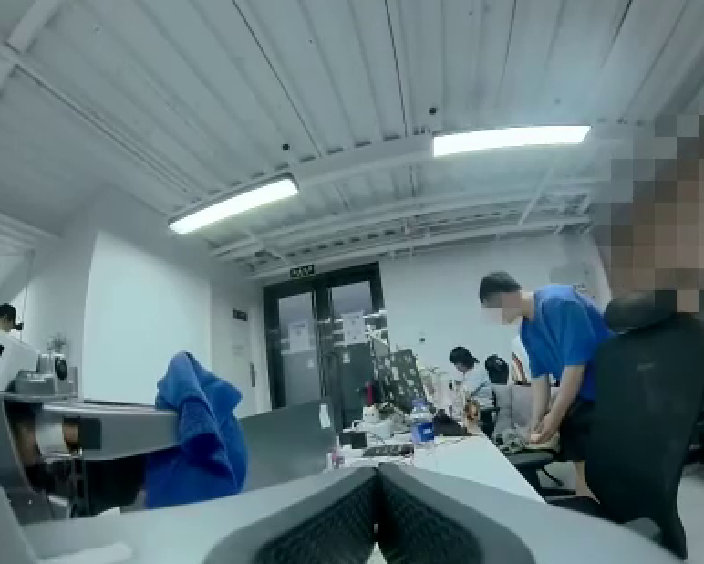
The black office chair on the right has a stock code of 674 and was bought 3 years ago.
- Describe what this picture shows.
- A wide-angle view of a white-walled office shows cluttered desks, a few people, dark double doors and a fabric item draped over a grey arm-like part on the left.
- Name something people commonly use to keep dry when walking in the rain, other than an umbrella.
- A raincoat.
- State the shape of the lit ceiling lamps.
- The lamps are long, narrow rectangles.
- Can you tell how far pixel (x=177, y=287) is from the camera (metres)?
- 2.69 m
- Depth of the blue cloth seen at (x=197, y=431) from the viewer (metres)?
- 0.14 m
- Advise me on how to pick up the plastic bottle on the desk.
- Grip it gently and keep it upright.
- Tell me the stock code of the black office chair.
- The stock code of the black office chair is 674.
